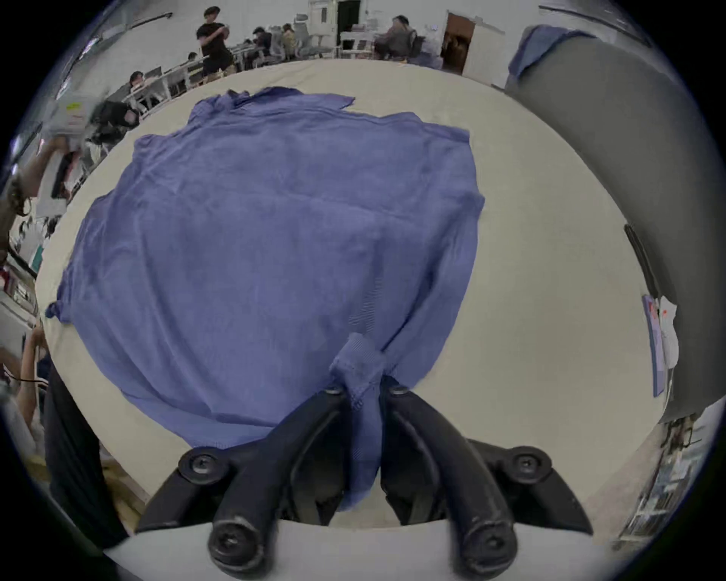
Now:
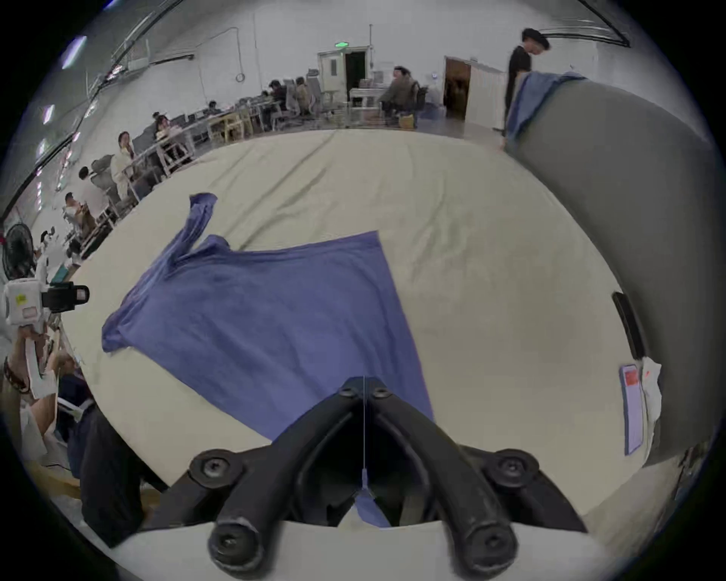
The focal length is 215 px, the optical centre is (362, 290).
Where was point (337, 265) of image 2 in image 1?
[320, 130]
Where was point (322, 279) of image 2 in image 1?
[301, 140]
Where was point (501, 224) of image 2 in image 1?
[509, 131]
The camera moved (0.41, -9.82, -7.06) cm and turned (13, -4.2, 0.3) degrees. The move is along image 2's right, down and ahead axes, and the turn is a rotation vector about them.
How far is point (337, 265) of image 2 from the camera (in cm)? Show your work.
Same point in image 1: (320, 130)
Lens distortion: too large to triangulate
Depth ≈ 31.0 cm
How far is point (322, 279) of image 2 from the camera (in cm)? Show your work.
Same point in image 1: (301, 140)
Lens distortion: too large to triangulate
Depth ≈ 29.4 cm
